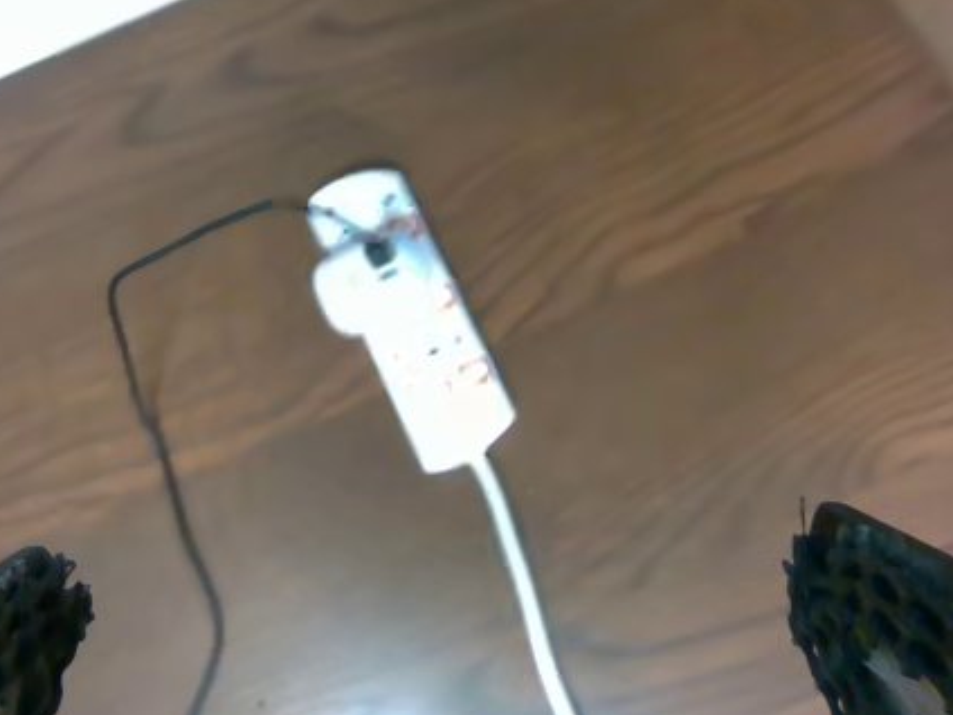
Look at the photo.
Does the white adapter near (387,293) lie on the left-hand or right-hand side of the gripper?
Left
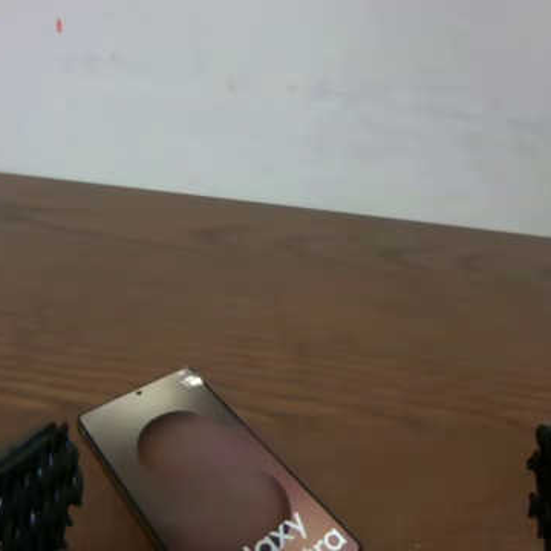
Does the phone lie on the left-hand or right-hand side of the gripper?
Left
